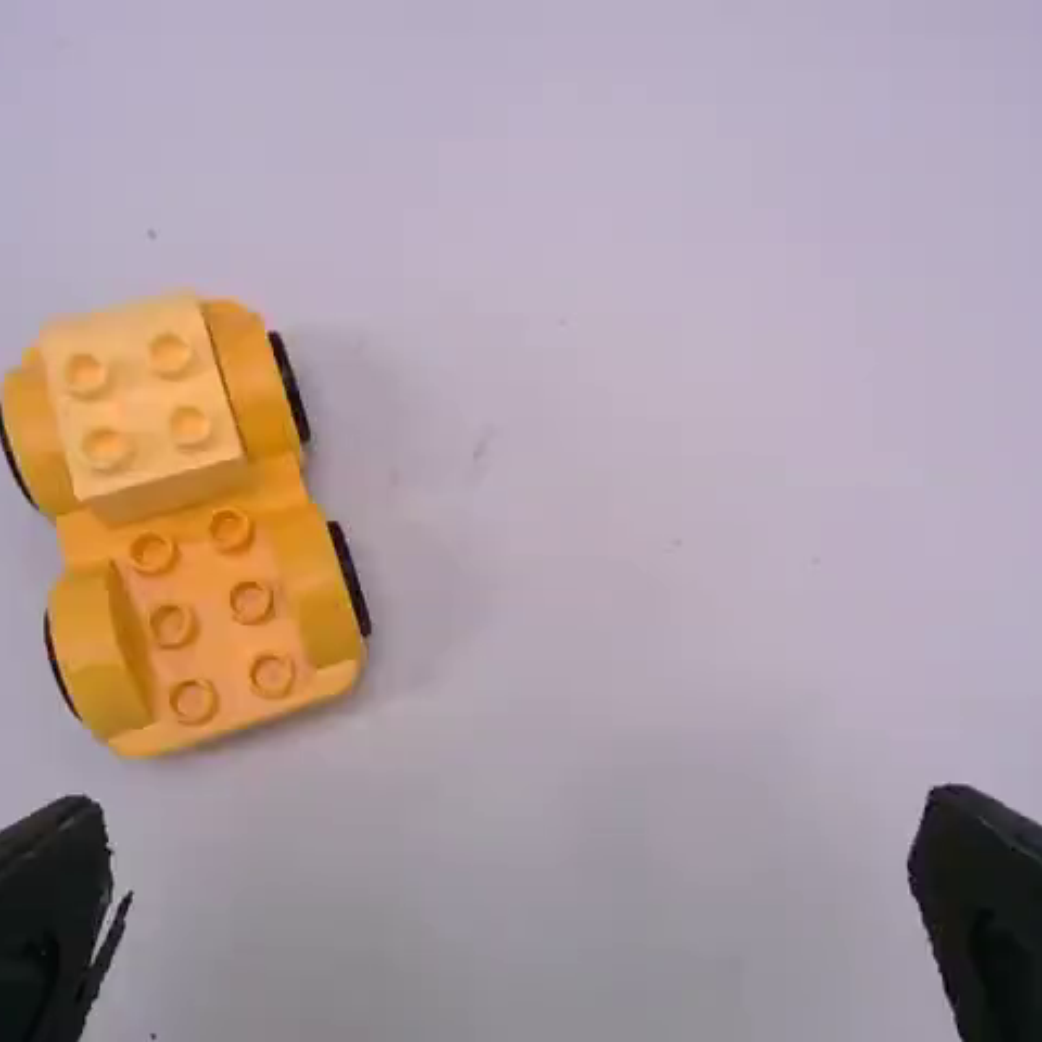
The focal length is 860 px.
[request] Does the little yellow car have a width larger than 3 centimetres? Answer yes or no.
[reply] Yes.
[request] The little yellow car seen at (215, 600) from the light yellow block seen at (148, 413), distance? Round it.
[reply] About 4 centimetres.
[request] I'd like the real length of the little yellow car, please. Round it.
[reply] About 9 centimetres.
